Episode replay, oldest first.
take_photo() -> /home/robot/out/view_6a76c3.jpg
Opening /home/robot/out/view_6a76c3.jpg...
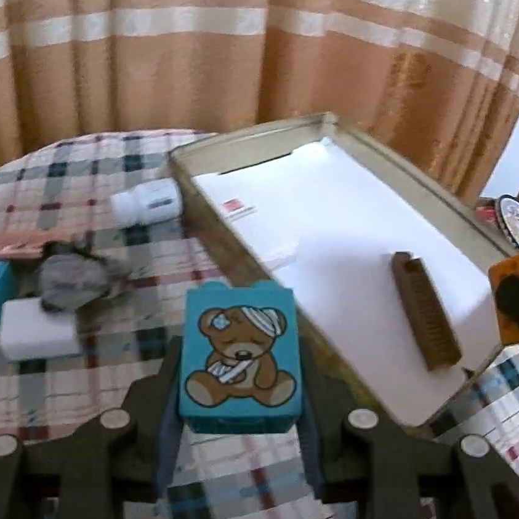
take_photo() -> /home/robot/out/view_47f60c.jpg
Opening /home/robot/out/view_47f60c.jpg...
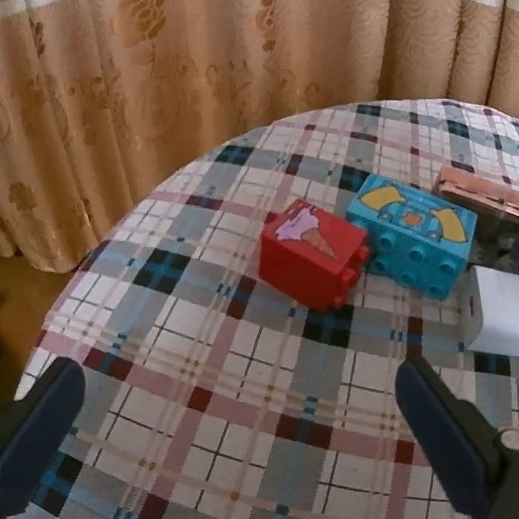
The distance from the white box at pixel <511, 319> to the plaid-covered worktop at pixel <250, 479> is 5.0 in.
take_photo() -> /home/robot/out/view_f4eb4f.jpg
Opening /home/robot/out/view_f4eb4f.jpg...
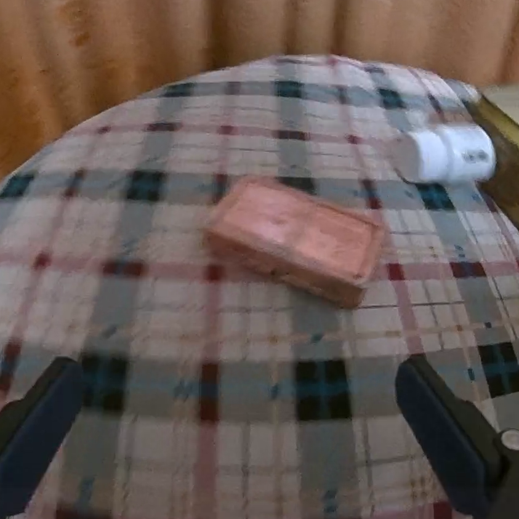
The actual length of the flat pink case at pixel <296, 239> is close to 2.9 in.
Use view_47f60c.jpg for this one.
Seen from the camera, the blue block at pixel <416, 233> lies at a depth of 6.3 in.
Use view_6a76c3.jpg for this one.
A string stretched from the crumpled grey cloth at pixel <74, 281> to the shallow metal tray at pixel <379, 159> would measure 11.9 in.
